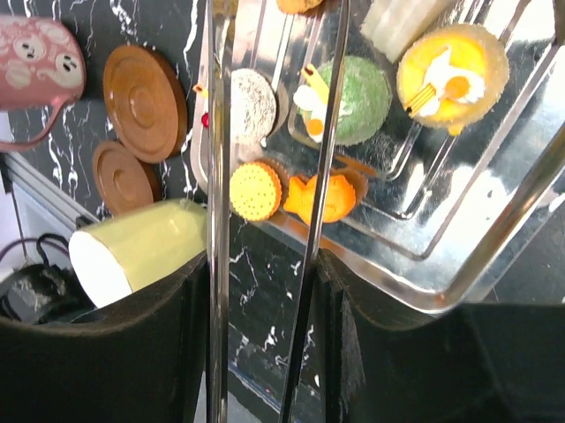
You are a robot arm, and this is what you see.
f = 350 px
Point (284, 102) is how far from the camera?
0.259m

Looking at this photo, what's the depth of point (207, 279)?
0.119m

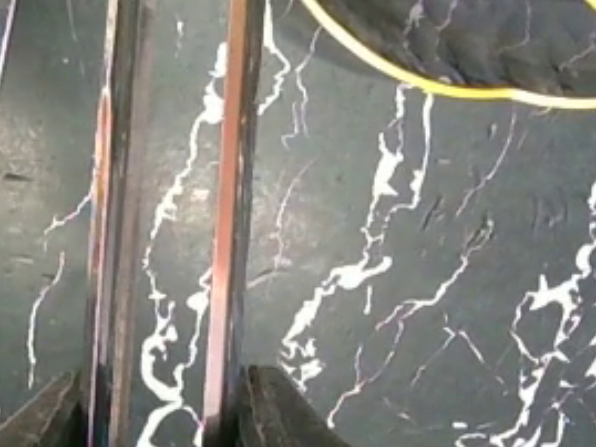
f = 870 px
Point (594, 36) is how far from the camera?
0.312m

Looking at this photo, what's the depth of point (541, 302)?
0.346m

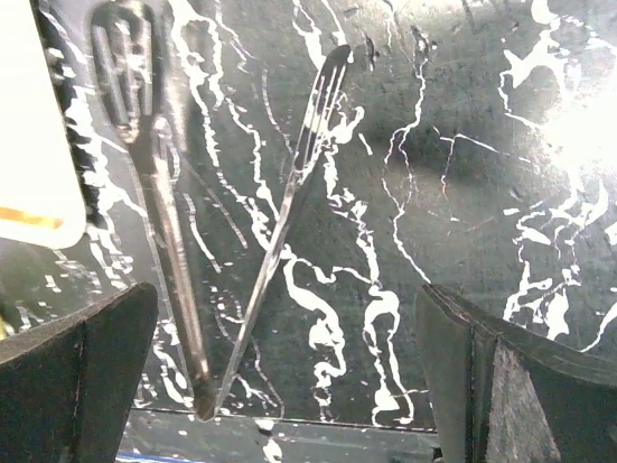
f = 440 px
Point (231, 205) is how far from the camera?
0.253m

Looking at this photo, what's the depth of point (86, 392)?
0.098m

